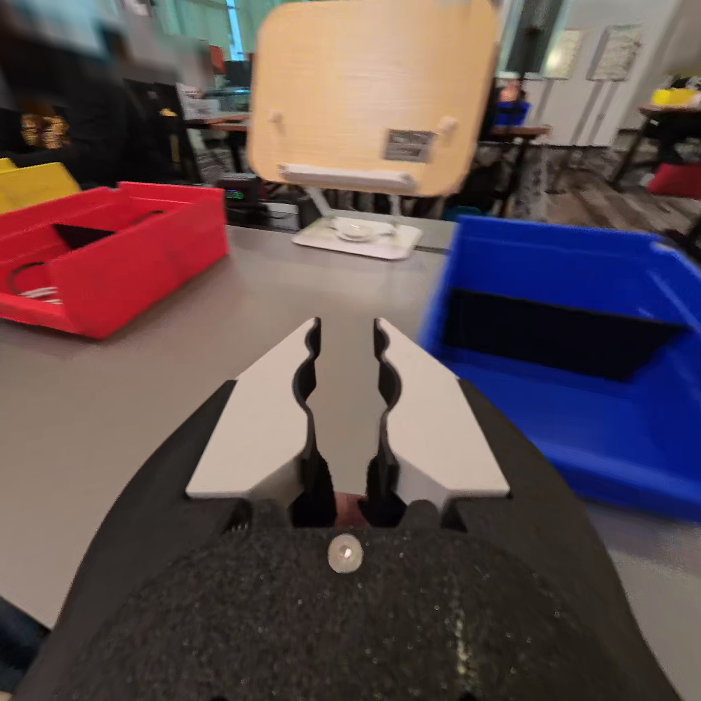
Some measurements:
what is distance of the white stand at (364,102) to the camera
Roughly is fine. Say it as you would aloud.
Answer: forty-two centimetres
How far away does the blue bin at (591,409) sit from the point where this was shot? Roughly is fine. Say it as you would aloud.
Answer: twenty-seven centimetres
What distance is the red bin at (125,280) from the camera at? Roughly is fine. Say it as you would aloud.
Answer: thirty-six centimetres
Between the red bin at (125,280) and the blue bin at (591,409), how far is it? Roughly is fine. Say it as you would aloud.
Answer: fifty-two centimetres
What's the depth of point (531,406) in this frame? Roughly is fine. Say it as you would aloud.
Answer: twenty-seven centimetres
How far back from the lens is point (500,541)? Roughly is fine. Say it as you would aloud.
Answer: five centimetres
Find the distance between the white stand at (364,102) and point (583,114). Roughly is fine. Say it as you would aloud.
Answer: five hundred eighty-seven centimetres
